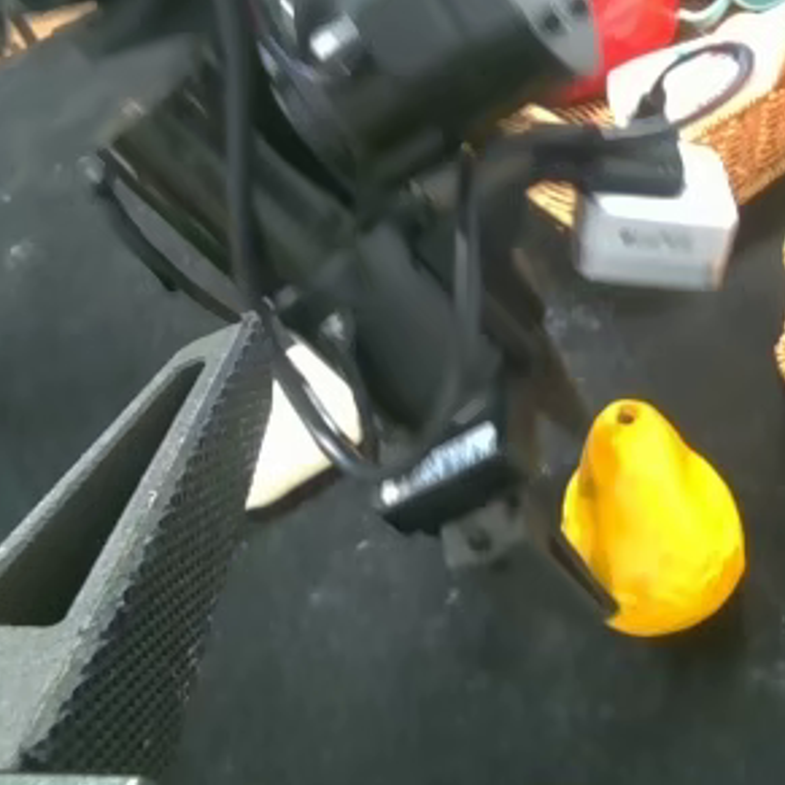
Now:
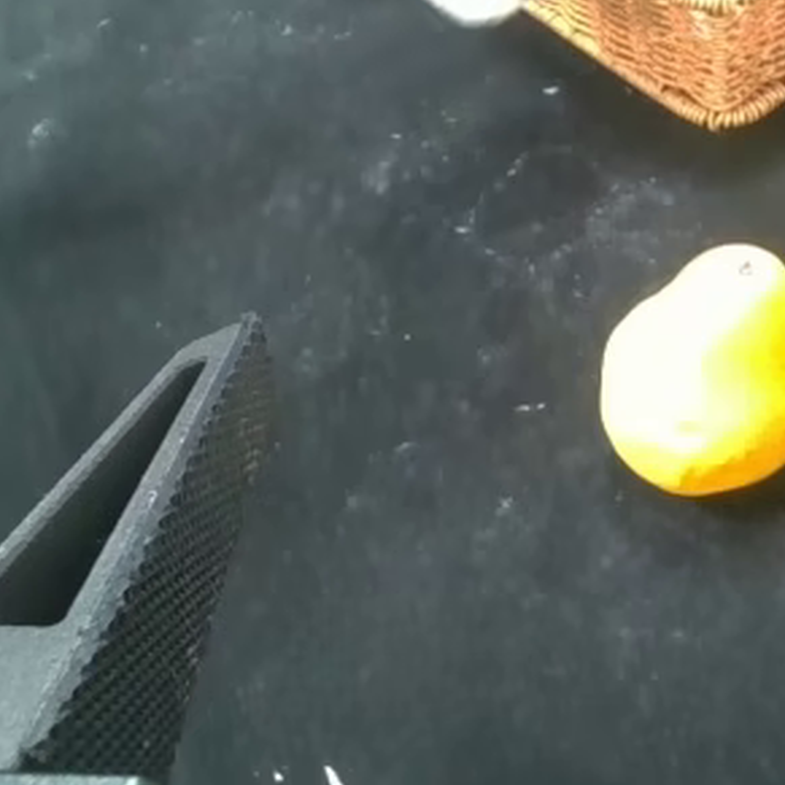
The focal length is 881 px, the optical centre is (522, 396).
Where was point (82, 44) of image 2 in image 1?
[57, 171]
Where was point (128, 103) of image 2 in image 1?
[102, 227]
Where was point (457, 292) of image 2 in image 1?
hidden
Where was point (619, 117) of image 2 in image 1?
[552, 252]
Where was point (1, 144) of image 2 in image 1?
out of view
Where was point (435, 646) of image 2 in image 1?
[391, 727]
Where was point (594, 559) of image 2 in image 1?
[533, 645]
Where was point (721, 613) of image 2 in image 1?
[644, 690]
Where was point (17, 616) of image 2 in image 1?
on the gripper
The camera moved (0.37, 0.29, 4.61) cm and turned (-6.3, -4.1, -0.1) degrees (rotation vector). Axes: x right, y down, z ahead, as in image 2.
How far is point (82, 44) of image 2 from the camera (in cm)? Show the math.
Same point in image 1: (57, 171)
Lens distortion: small
Corrected for the turn = (57, 171) rotated by (6.3, 4.1, 0.1) degrees = (121, 74)
Shift in x = 121 - 82 = 39 px
Pixels from centre = 121 - 522 = -401 px
Depth = (focal length * move right - pixels from centre * move ahead) / shift = (881 * 0.37 - (-401) * 4.61) / 39 = (325.97 - (-1848.61)) / 39 = 2174.58 / 39 = 55.8 cm
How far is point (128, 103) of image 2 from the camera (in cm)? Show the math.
Same point in image 1: (102, 227)
Lens distortion: small
Corrected for the turn = (102, 227) rotated by (6.3, 4.1, 0.1) degrees = (167, 130)
Shift in x = 167 - 128 = 39 px
Pixels from centre = 167 - 522 = -355 px
Depth = (focal length * move right - pixels from centre * move ahead) / shift = (881 * 0.37 - (-355) * 4.61) / 39 = (325.97 - (-1636.55)) / 39 = 1962.52 / 39 = 50.3 cm
